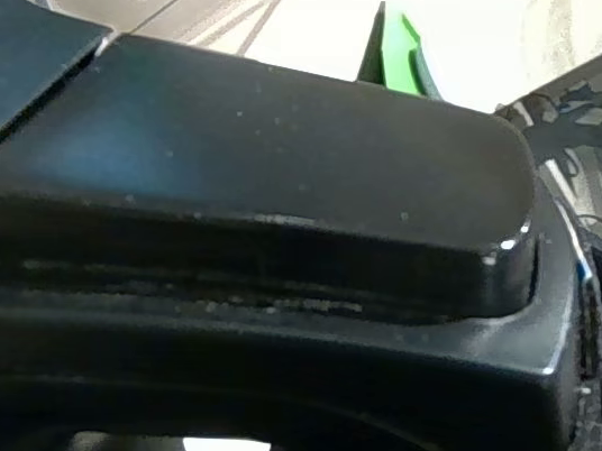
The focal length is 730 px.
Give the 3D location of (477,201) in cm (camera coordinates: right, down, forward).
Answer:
(1.6, -0.2, 6.4)

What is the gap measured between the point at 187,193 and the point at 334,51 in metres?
0.831

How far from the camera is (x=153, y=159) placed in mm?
64

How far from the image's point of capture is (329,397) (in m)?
0.059

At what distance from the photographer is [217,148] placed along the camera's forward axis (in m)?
0.066

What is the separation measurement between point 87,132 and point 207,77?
15 millimetres

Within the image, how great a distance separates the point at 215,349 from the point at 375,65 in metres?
0.848

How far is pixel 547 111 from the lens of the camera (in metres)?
0.783

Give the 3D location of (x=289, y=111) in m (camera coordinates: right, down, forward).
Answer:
(-0.001, -0.011, 0.073)

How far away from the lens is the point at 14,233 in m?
0.060

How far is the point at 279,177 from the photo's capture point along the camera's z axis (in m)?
0.063

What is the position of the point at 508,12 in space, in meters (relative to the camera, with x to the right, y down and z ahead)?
(0.430, -0.439, 1.479)

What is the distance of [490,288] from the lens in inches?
2.33

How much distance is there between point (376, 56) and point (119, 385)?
86.3 centimetres

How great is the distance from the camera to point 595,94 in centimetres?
73.5

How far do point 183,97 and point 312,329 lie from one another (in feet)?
0.092

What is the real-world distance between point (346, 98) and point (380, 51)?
84.9cm

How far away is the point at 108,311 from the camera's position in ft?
0.193
